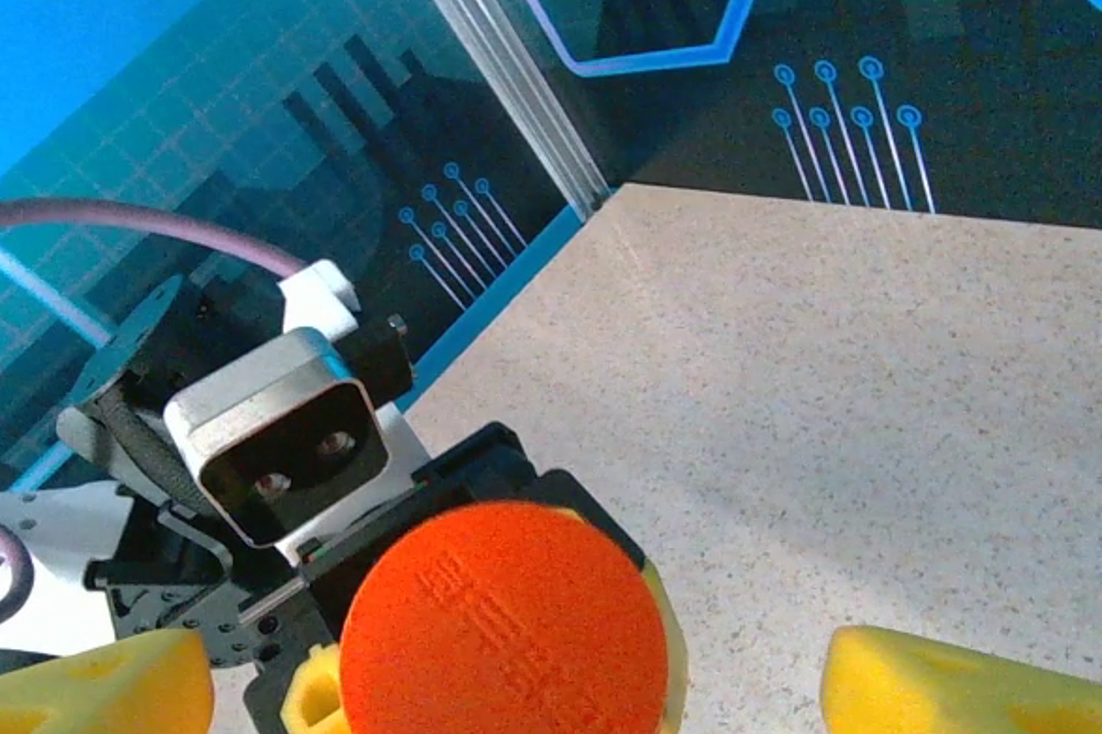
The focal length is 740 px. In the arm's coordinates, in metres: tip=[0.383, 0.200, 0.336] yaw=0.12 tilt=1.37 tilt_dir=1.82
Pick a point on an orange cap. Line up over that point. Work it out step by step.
Orange cap: at (504, 667)
Going straight down, the gripper lands at: (562, 705)
Gap right in the image: about -0.006 m
Gap up in the image: about 0.005 m
Image right, in the arm's axes = (cos(yaw), sin(yaw)) = (cos(0.12), sin(0.12)) = (0.993, 0.120)
Image up, in the arm's axes = (-sin(yaw), cos(yaw)) = (-0.120, 0.993)
Move = gap right * image right + gap up * image up = -0.006 * (0.993, 0.120) + 0.005 * (-0.120, 0.993) = (-0.007, 0.004) m
Goal = tip + move = (0.383, 0.200) + (-0.007, 0.004) = (0.376, 0.204) m
Length of the move = sqrt((-0.007)^2 + 0.004^2) = 0.008 m
Lined up to begin with (within 0.02 m)? 0.008 < 0.02, so yes
